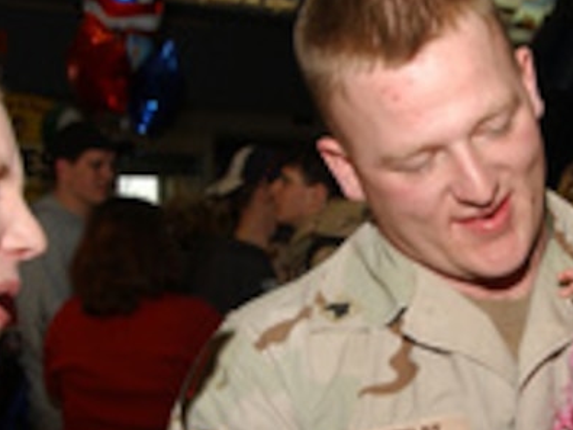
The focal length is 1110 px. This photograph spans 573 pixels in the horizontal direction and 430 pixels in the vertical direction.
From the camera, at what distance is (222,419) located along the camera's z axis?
1521mm

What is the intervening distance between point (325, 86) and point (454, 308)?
14.7 inches

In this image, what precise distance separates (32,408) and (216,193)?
4.25 ft

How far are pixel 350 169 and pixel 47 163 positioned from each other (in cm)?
556

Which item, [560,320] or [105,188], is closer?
[560,320]

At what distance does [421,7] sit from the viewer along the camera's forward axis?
61.0 inches

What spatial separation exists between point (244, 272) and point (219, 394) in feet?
9.27

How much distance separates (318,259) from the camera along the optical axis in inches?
142

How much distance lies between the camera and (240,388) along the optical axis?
153 centimetres

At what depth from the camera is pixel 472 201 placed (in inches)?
60.1

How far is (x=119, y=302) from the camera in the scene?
3685mm

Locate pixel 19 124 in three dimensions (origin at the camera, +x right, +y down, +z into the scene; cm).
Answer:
(-177, -60, 787)

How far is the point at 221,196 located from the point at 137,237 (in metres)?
1.39

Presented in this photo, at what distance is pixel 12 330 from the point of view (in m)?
4.33

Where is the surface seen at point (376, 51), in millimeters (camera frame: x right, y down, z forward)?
(125, -224, 1545)

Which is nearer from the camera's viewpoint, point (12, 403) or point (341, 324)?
point (341, 324)

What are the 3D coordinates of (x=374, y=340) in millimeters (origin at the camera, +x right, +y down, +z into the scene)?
(127, 180, 1586)

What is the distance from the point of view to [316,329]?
1578 millimetres

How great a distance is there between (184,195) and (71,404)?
1714 millimetres

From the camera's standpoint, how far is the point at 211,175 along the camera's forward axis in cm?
949

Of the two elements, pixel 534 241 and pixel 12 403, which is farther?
pixel 12 403
